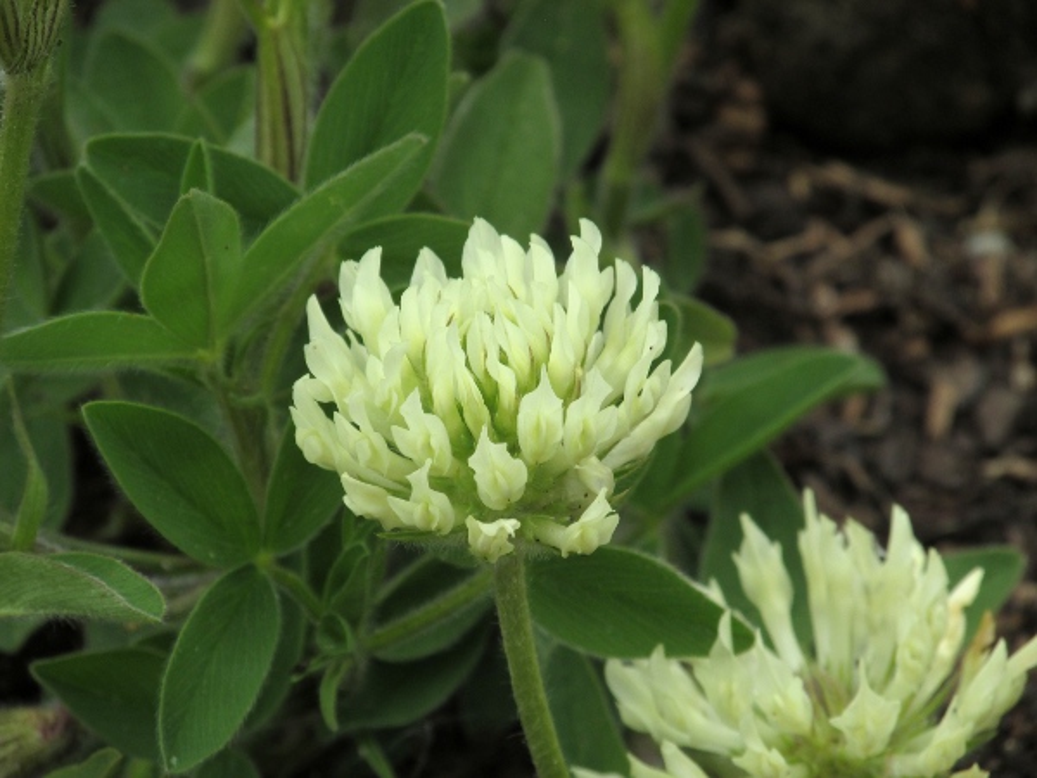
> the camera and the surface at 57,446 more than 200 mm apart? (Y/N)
Y
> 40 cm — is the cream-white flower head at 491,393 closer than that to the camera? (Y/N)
Y
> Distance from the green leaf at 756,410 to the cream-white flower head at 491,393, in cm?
My estimate is 5.9 cm.
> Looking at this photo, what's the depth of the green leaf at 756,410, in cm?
I'd say 24.2 cm.
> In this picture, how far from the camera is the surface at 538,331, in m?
Depth: 0.189 m.
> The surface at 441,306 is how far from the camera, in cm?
18.9 cm from the camera.
